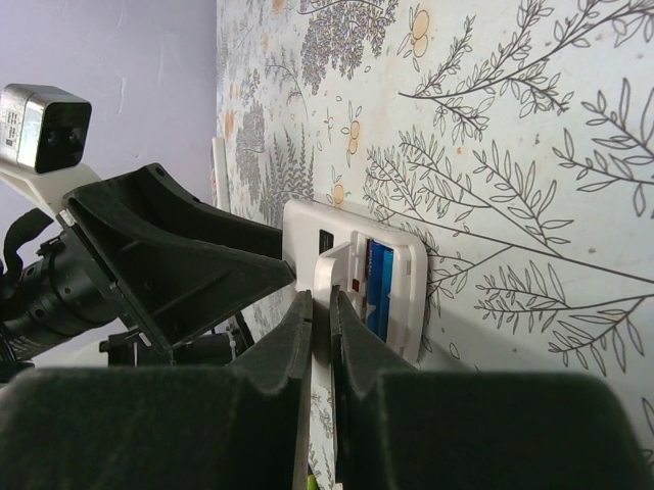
Q1. Guess how far pixel 473,84 is from the lens. Give it in centimeters. Number only.
A1. 12.3

Q2. Do you think pixel 136,81 or pixel 525,301 is closer to the camera?
A2. pixel 525,301

Q3. i need the depth for pixel 91,238
Give it in centimeters. Number only.
A3. 20.5

Q4. Guess how far pixel 495,169 is from the lens. Give it in centimeters. Number only.
A4. 11.7

Q5. Let me check the distance from pixel 297,111 to pixel 495,169. Give it in centimeters. Number only.
A5. 19.1

